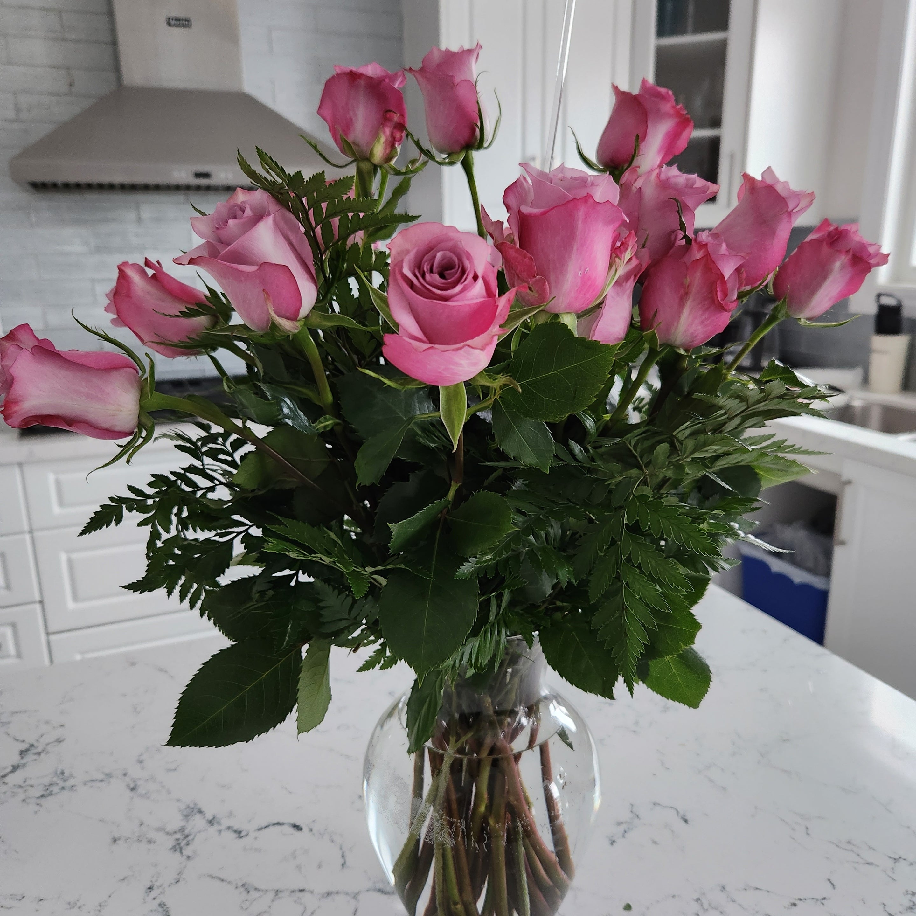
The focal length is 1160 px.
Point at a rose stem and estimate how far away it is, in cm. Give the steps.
Position in the image: (528, 821)
Opposite edges: (496, 744), (562, 892)
Span in pixels = sqrt((562 - 496)^2 + (892 - 744)^2) = 162 px
Physical span ≈ 11.9 cm
Depth = focal length * physical span / span in pixels = 1160 * 11.9 / 162 = 85.2 cm
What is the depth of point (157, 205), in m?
2.985
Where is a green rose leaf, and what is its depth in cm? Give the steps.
Position in the image: (236, 695)
Opposite edges: (166, 743), (301, 653)
Span in pixels = sqrt((301 - 166)^2 + (743 - 653)^2) = 162 px
Physical span ≈ 10.6 cm
Depth = focal length * physical span / span in pixels = 1160 * 10.6 / 162 = 75.9 cm
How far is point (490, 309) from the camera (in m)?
0.606
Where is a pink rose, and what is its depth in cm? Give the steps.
Position in the image: (442, 303)
Opposite edges: (439, 223), (446, 384)
Span in pixels = sqrt((446 - 439)^2 + (384 - 223)^2) = 161 px
Physical span ≈ 8.5 cm
Depth = focal length * physical span / span in pixels = 1160 * 8.5 / 161 = 61.2 cm
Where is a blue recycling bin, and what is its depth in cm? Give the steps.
Position in the image: (784, 591)
Opposite edges: (738, 549), (824, 624)
Span in pixels = sqrt((824 - 738)^2 + (624 - 549)^2) = 114 px
Physical span ≈ 25.6 cm
Depth = focal length * physical span / span in pixels = 1160 * 25.6 / 114 = 260.5 cm
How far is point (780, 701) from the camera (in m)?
1.199
